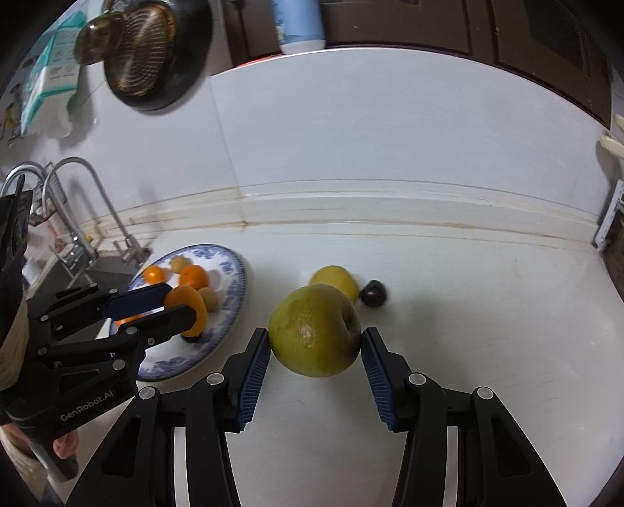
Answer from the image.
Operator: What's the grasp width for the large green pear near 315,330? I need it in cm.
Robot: I'd estimate 4.5 cm.
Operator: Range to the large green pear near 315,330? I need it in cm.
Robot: About 10.3 cm.
